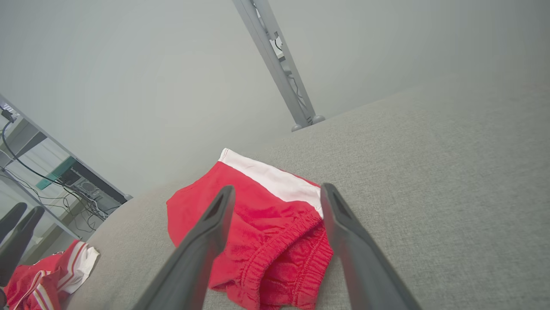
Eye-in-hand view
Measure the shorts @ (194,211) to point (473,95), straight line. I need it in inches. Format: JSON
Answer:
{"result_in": 15.0}
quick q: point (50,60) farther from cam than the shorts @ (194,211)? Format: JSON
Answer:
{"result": true}
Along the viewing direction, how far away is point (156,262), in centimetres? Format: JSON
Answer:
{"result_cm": 29.5}
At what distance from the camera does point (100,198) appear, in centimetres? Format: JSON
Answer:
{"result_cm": 154.6}
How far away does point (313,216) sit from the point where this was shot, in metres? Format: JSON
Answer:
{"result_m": 0.182}
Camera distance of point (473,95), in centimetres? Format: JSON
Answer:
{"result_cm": 24.7}
